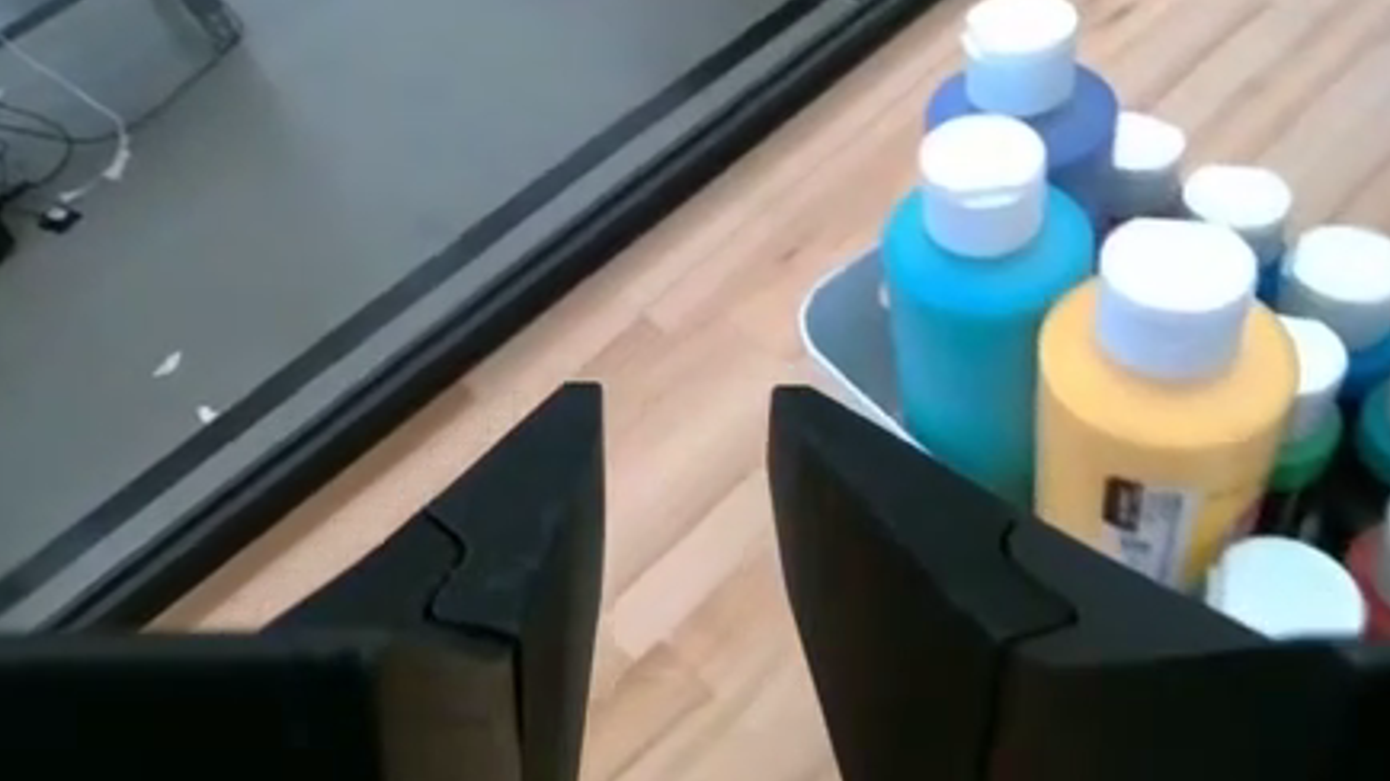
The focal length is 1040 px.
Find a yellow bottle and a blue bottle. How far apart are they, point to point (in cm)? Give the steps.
Yellow bottle: pixel (1170, 372), depth: about 20.6 cm
Blue bottle: pixel (1026, 78), depth: about 26.2 cm
Gap across the image: about 6.9 cm
Depth gap = 26.2 - 20.6 = 5.6 cm
Total distance = sqrt(gap across the image^2 + depth gap^2) = sqrt(6.9^2 + 5.6^2) = 8.9 cm
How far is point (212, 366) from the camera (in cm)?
181.1
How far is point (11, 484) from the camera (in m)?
1.732
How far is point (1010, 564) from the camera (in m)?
0.066
